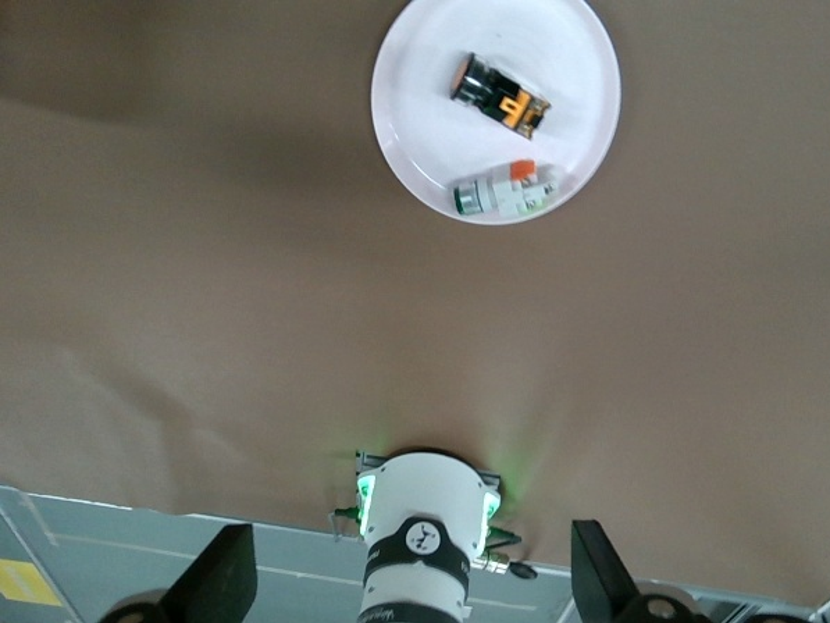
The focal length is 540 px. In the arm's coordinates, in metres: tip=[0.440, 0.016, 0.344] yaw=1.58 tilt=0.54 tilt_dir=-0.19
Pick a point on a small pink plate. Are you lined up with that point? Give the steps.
Small pink plate: pixel (424, 132)
Going straight down, the gripper lands at: (476, 156)
Error right in the image ≈ -0.041 m
Error up in the image ≈ 0.018 m
Image right, in the arm's axes = (cos(yaw), sin(yaw)) = (cos(1.58), sin(1.58)) = (-0.009, 1.000)
Image up, in the arm's axes = (-sin(yaw), cos(yaw)) = (-1.000, -0.009)
Move = error right × image right + error up × image up = -0.041 × (-0.009, 1.000) + 0.018 × (-1.000, -0.009) = (-0.018, -0.041) m
Target = tip + move = (0.440, 0.016) + (-0.018, -0.041) = (0.422, -0.025) m
Distance to move = √((-0.018)² + (-0.041)²) = 0.045 m
Lined up (within 0.02 m)? 0.045 ≥ 0.02, so no
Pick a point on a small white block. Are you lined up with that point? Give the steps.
Small white block: pixel (506, 192)
Going straight down, the gripper lands at: (476, 156)
Error right in the image ≈ 0.026 m
Error up in the image ≈ -0.019 m
Image right, in the arm's axes = (cos(yaw), sin(yaw)) = (cos(1.58), sin(1.58)) = (-0.009, 1.000)
Image up, in the arm's axes = (-sin(yaw), cos(yaw)) = (-1.000, -0.009)
Move = error right × image right + error up × image up = 0.026 × (-0.009, 1.000) + (-0.019) × (-1.000, -0.009) = (0.019, 0.026) m
Target = tip + move = (0.440, 0.016) + (0.019, 0.026) = (0.459, 0.042) m
Distance to move = √(0.019² + 0.026²) = 0.032 m
Lined up (within 0.02 m)? 0.032 ≥ 0.02, so no
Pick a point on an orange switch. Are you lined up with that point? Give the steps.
Orange switch: pixel (501, 93)
Going straight down, the gripper lands at: (476, 156)
Error right in the image ≈ 0.018 m
Error up in the image ≈ 0.056 m
Image right, in the arm's axes = (cos(yaw), sin(yaw)) = (cos(1.58), sin(1.58)) = (-0.009, 1.000)
Image up, in the arm's axes = (-sin(yaw), cos(yaw)) = (-1.000, -0.009)
Move = error right × image right + error up × image up = 0.018 × (-0.009, 1.000) + 0.056 × (-1.000, -0.009) = (-0.056, 0.017) m
Target = tip + move = (0.440, 0.016) + (-0.056, 0.017) = (0.384, 0.033) m
Distance to move = √((-0.056)² + 0.017²) = 0.059 m
Lined up (within 0.02 m)? 0.059 ≥ 0.02, so no
